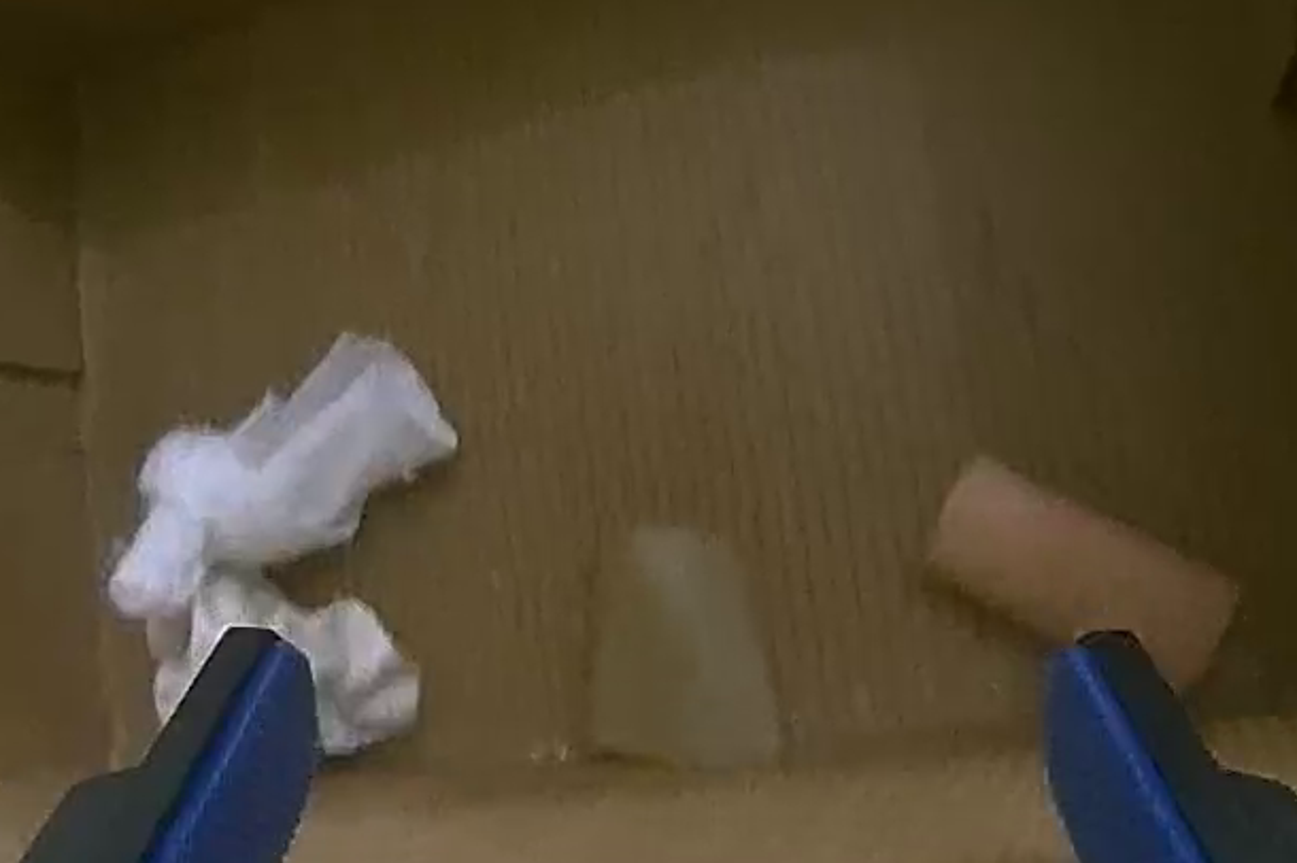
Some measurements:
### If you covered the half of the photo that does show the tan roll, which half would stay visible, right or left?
left

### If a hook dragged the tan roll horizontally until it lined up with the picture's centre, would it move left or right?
left

